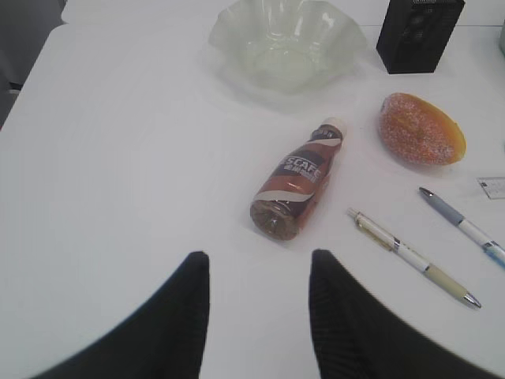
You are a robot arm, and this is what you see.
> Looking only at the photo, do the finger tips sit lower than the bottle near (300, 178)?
Yes.
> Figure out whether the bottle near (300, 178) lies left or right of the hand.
Right.
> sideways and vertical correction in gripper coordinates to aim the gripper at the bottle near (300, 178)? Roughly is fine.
4 cm to the right / 7 cm down.
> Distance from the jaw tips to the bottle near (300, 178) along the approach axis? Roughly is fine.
26 cm.
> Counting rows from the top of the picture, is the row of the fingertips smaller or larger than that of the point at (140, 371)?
Smaller.
